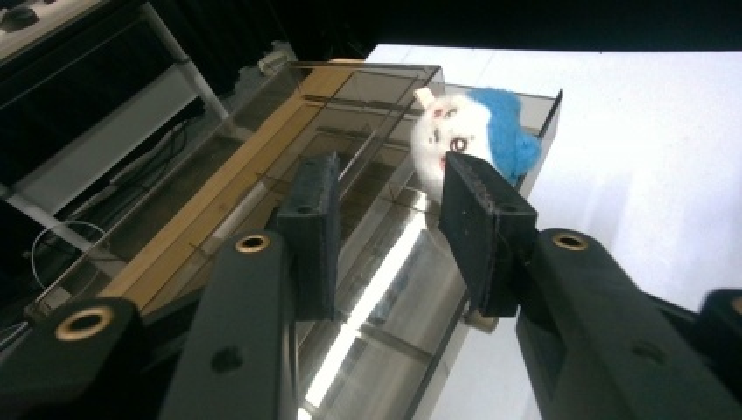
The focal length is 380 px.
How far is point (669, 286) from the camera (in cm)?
21.4
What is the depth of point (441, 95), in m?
0.20
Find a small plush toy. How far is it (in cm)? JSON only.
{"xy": [468, 123], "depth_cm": 17.4}
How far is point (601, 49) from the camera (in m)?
0.36
